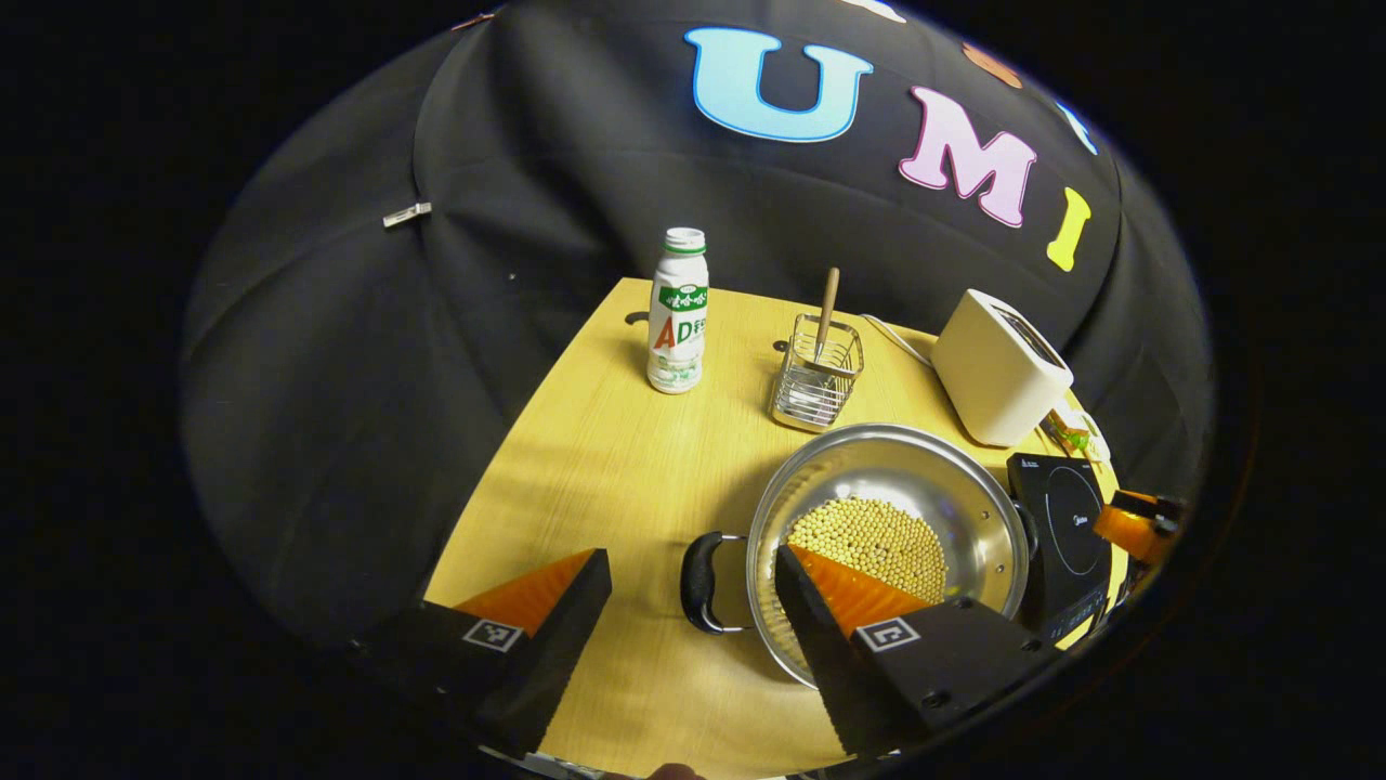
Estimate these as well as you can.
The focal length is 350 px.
**How broad is the bottle?**
About 5 cm.

**How much distance separates the camera from the bottle?**
About 30 cm.

**For this image, determine the depth of the white toaster.**
About 36 cm.

